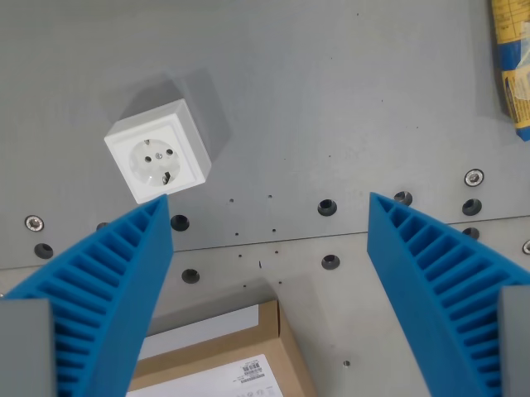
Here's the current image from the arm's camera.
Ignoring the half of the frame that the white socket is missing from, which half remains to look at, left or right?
Left.
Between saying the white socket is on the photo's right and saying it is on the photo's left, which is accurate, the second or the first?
The second.
